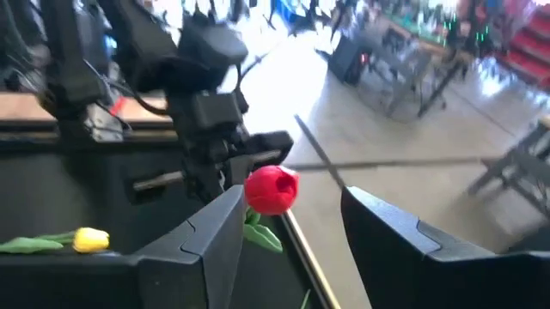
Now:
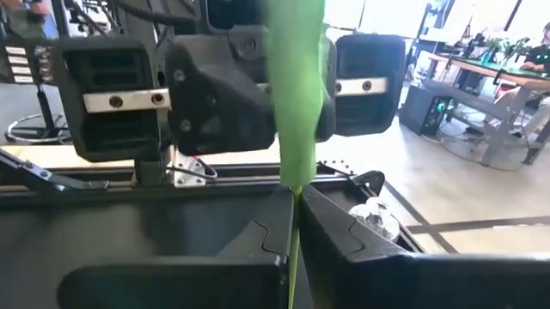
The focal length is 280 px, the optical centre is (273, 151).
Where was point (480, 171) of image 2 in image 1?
[382, 121]
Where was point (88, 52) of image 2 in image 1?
moved
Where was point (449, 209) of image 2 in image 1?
[349, 152]
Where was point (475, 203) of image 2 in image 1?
[370, 148]
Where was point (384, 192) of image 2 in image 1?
[300, 134]
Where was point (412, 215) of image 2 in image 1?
[318, 154]
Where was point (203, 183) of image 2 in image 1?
[120, 138]
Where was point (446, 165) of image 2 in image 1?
[357, 113]
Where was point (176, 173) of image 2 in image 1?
[96, 130]
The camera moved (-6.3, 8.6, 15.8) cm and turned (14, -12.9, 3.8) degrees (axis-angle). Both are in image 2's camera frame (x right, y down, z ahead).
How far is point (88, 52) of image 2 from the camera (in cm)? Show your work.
Match in image 1: it moved, so can't triangulate
Depth by eye ≈ 13.2 cm
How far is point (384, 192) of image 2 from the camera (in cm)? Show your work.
Match in image 1: (300, 134)
Lens distortion: small
With the camera's turn undone = (300, 134) rotated by (-14, 12.9, -3.8) degrees = (368, 200)
Disparity in x = 368 - 384 = -16 px
Pixels from centre = 368 - 273 = 95 px
Depth = (focal length * move right - pixels from centre * move ahead) / disparity = (280 * (-6.3) - 95 * 15.8) / (-16) = (-1764 - 1501) / (-16) = -3265 / (-16) = 204.1 cm
